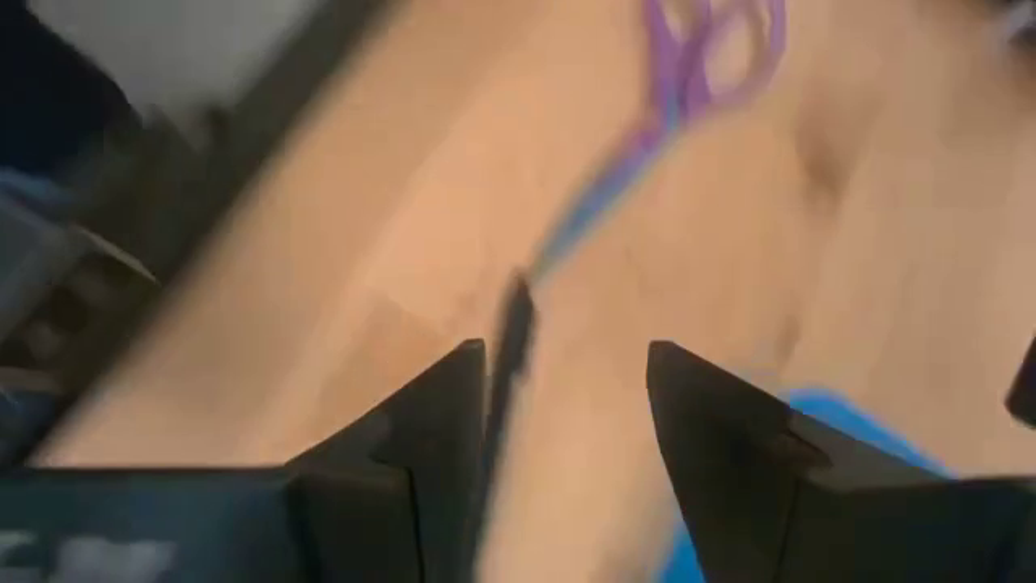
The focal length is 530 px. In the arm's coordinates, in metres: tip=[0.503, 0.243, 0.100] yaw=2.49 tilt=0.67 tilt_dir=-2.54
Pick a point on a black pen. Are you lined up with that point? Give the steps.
Black pen: at (510, 350)
Spot straight below the gripper: (475, 407)
Error right in the picture: about 0.014 m
Error up in the picture: about 0.022 m
Picture right, in the arm's axes = (cos(yaw), sin(yaw)) = (cos(2.49), sin(2.49)) = (-0.795, 0.606)
Picture up, in the arm's axes = (-sin(yaw), cos(yaw)) = (-0.606, -0.795)
Move = error right * picture right + error up * picture up = 0.014 * (-0.795, 0.606) + 0.022 * (-0.606, -0.795) = (-0.024, -0.009) m
Target = tip + move = (0.503, 0.243) + (-0.024, -0.009) = (0.479, 0.234) m
Distance to move = sqrt((-0.024)^2 + (-0.009)^2) = 0.026 m
Lined up (within 0.02 m)? 0.026 >= 0.02, so no
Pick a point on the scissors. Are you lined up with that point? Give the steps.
Scissors: at (688, 65)
Spot straight below the gripper: (475, 407)
Error right in the picture: about 0.100 m
Error up in the picture: about 0.166 m
Picture right, in the arm's axes = (cos(yaw), sin(yaw)) = (cos(2.49), sin(2.49)) = (-0.795, 0.606)
Picture up, in the arm's axes = (-sin(yaw), cos(yaw)) = (-0.606, -0.795)
Move = error right * picture right + error up * picture up = 0.100 * (-0.795, 0.606) + 0.166 * (-0.606, -0.795) = (-0.180, -0.071) m
Target = tip + move = (0.503, 0.243) + (-0.180, -0.071) = (0.323, 0.172) m
Distance to move = sqrt((-0.180)^2 + (-0.071)^2) = 0.193 m
Lined up (within 0.02 m)? 0.193 >= 0.02, so no
